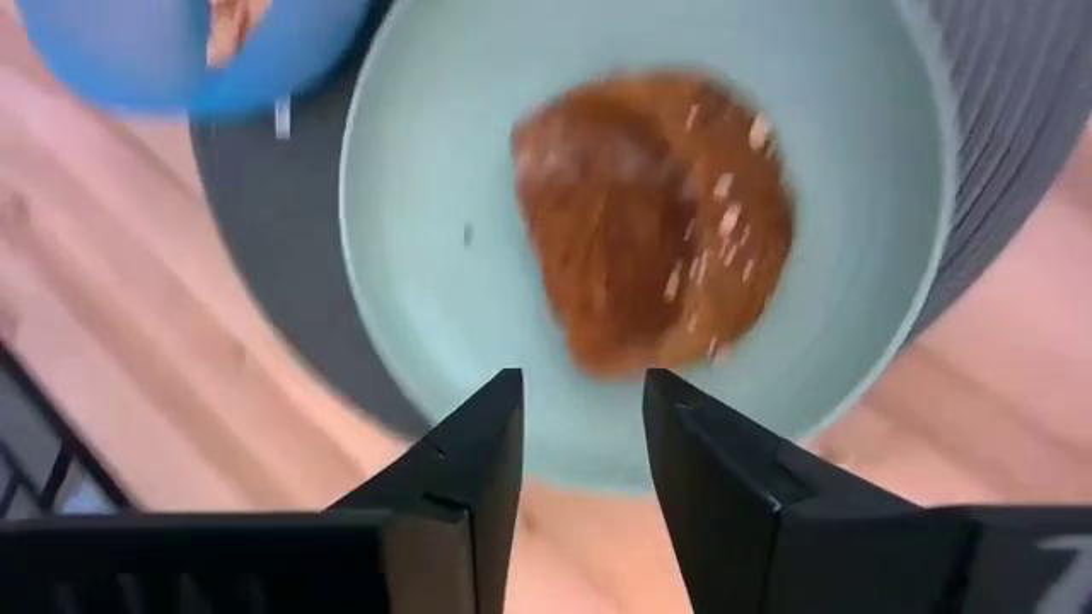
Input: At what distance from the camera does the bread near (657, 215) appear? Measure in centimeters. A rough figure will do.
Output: 19 cm from the camera.
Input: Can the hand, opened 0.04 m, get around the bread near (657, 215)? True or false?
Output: false
